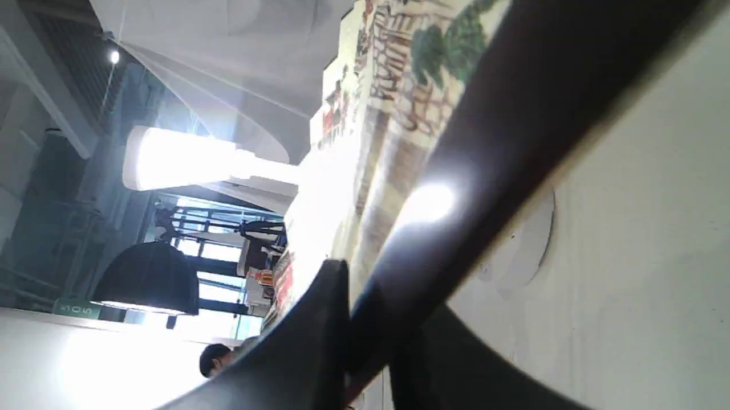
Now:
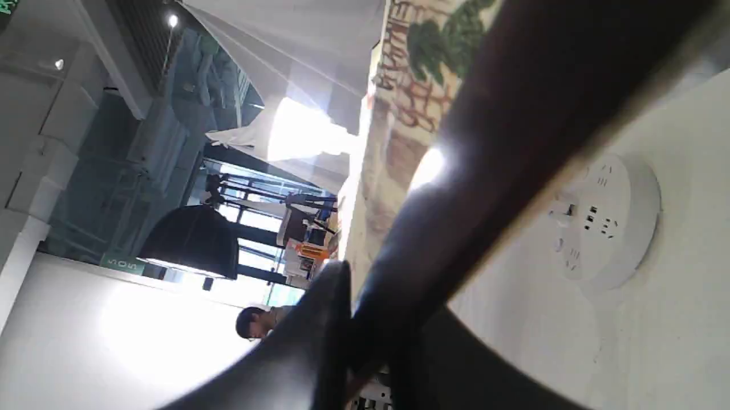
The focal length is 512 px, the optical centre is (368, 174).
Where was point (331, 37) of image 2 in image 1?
[271, 63]
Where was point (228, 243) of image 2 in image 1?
[186, 277]
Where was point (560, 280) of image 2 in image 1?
[481, 283]
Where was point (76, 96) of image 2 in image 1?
[17, 140]
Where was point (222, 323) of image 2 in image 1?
[185, 362]
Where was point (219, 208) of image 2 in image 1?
[175, 243]
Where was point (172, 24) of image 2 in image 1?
[113, 60]
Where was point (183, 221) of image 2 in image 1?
[137, 259]
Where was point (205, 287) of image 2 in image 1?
[168, 326]
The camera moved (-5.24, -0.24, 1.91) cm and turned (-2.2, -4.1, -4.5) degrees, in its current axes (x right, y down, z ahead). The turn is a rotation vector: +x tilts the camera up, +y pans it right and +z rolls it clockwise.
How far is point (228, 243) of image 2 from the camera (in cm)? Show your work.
Same point in image 1: (186, 277)
Lens distortion: small
With the camera's turn undone = (186, 277) rotated by (2.2, 4.1, 4.5) degrees = (221, 242)
Shift in x = 221 - 228 = -7 px, too small to triangulate
Estimated depth: about 402.9 cm
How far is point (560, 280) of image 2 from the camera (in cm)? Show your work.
Same point in image 1: (481, 283)
Lens distortion: small
With the camera's turn undone = (481, 283) rotated by (2.2, 4.1, 4.5) degrees = (511, 274)
Shift in x = 511 - 560 = -49 px
Pixels from centre = 511 - 368 = 143 px
Depth = (focal length * move right - pixels from centre * move ahead) / shift = (512 * (-5.24) - 143 * 1.91) / (-49) = (-2682.88 - 273.13) / (-49) = -2956.01 / (-49) = 60.3 cm
